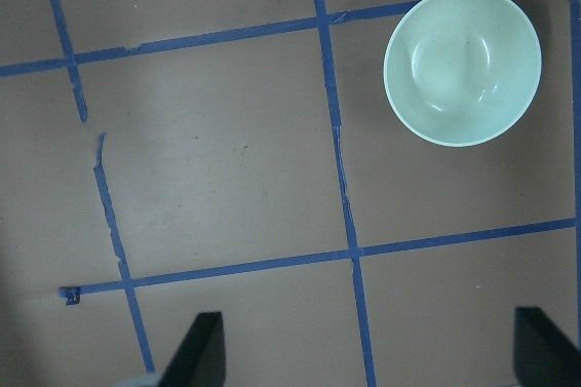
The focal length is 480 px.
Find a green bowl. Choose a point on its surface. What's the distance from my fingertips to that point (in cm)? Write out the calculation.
Where the fingertips would meet: pixel (365, 319), depth ≈ 16.0 cm
Green bowl: pixel (462, 63), depth ≈ 45.8 cm
Forward = object depth - fingertip depth = 45.8 - 16.0 = 29.8 cm
Right of the fingertips ≈ 11.4 cm
Down from the fingertips ≈ -13.9 cm
Distance = √(forward² + right² + down²) = √(29.8² + 11.4² + (-13.9)²) = 34.8 cm
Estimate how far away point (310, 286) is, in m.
0.52
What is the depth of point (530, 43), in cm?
40.9
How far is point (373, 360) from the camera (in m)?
0.54
